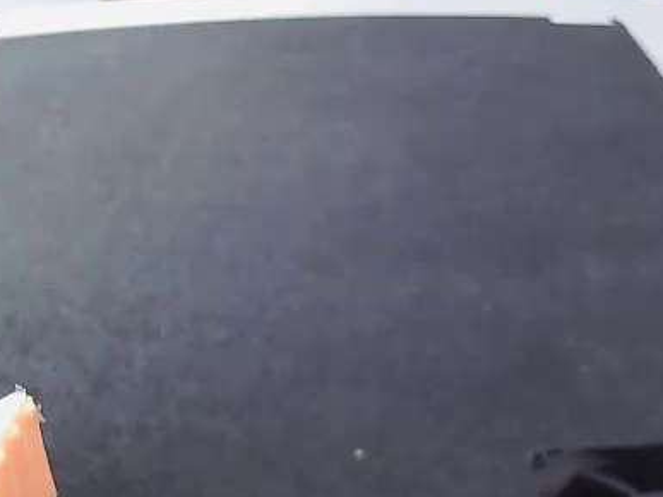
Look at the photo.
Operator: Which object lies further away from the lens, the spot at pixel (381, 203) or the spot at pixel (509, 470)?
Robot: The spot at pixel (381, 203).
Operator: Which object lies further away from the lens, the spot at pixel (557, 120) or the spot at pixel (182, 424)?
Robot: The spot at pixel (557, 120).
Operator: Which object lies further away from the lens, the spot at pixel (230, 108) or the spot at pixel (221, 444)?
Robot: The spot at pixel (230, 108).
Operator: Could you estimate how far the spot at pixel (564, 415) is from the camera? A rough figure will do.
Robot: 16 inches.
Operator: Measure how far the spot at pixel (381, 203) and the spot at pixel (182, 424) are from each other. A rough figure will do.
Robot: 9 inches.
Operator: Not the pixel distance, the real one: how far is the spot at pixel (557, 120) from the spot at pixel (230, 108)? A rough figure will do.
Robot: 10 inches.
